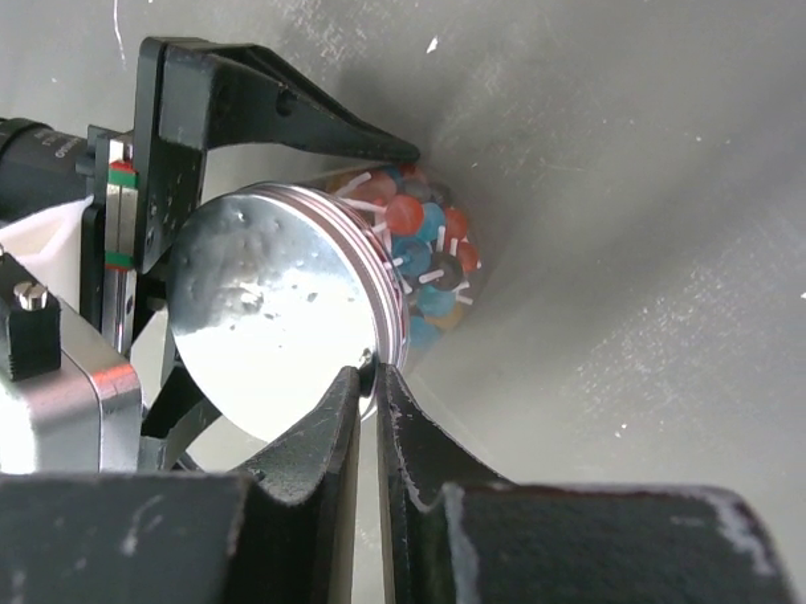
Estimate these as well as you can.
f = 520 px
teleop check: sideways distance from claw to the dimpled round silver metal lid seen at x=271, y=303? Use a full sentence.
Measured left/right from the fingertips, the dimpled round silver metal lid seen at x=271, y=303 sits 2.9 cm left.

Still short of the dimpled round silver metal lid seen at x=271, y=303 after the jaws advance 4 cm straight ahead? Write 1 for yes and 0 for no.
0

